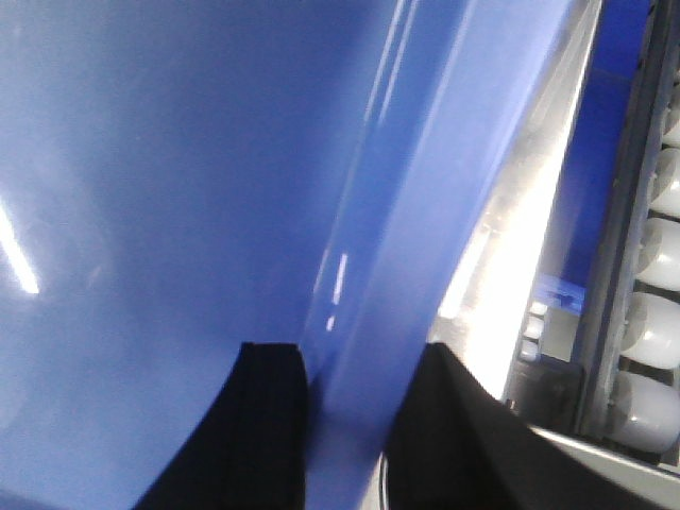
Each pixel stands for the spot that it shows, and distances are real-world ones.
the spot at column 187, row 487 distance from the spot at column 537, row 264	18.5 cm
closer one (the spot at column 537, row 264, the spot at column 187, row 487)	the spot at column 187, row 487
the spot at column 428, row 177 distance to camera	8.3 cm
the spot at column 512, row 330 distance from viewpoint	22.2 cm
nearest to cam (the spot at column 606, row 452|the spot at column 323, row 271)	the spot at column 323, row 271
